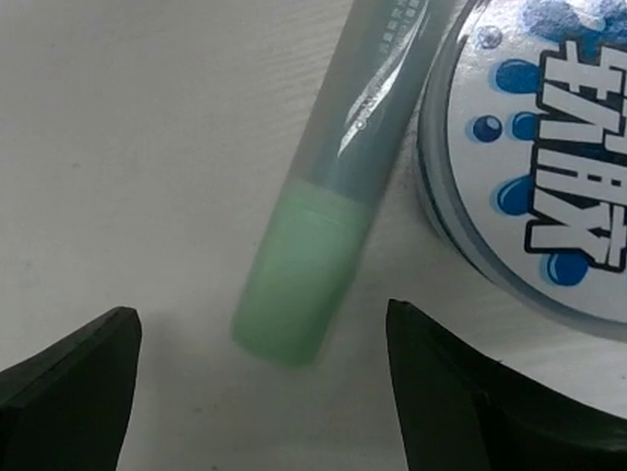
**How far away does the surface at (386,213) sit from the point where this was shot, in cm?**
Roughly 15.8 cm.

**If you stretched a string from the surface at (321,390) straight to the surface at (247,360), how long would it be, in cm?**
Close to 2.2 cm.

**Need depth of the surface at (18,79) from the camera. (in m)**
Approximately 0.171 m.

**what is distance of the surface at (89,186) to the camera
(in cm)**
The depth is 17.0 cm.

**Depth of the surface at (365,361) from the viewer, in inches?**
The surface at (365,361) sits about 6.3 in away.

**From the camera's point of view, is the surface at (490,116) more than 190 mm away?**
No.

